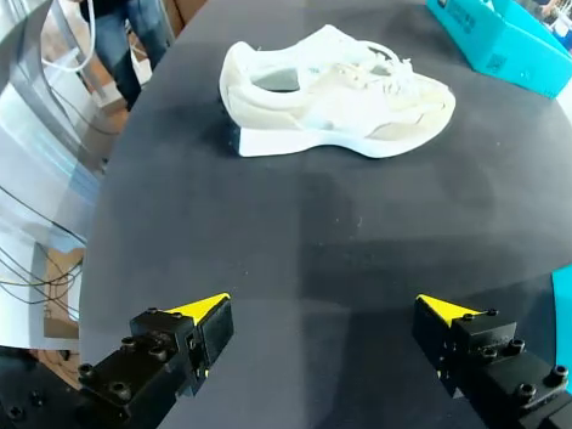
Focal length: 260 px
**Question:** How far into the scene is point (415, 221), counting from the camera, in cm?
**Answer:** 25.3 cm

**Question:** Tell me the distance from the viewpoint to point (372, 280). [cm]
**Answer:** 23.6 cm

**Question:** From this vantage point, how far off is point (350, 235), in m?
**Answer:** 0.255 m

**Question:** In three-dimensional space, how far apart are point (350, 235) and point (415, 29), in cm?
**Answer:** 51.4 cm

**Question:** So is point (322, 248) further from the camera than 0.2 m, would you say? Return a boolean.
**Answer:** True

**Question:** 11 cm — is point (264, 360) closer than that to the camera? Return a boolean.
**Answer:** False

